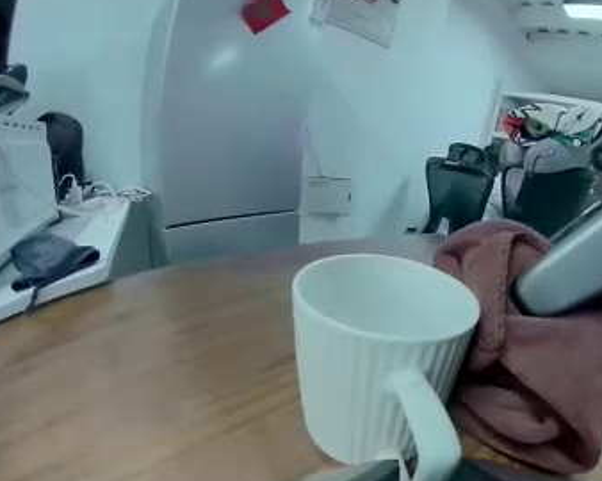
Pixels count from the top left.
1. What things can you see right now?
Mug, brownish-pink cloth, table, chairs, tall grey cabinet or fridge, cables
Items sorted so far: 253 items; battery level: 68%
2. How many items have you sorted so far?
253 items
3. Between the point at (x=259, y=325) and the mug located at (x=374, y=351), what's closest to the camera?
mug located at (x=374, y=351)
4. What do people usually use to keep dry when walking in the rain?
An umbrella or raincoat
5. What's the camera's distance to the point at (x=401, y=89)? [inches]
62.8
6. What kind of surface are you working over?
A wooden tabletop
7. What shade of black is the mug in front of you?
White
